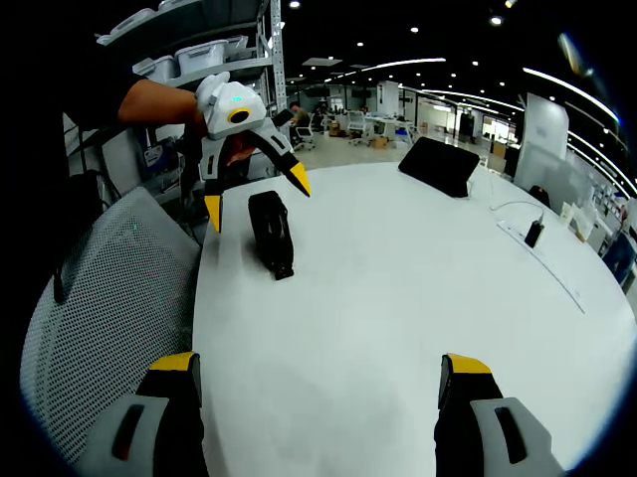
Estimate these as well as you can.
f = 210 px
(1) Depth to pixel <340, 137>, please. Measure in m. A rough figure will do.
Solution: approximately 4.10 metres
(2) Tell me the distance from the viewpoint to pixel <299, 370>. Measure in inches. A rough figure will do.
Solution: approximately 7 inches
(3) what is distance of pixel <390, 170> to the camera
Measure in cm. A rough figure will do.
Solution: approximately 58 centimetres
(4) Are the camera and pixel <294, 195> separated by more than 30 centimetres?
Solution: yes
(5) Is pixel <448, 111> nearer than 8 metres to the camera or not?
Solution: yes
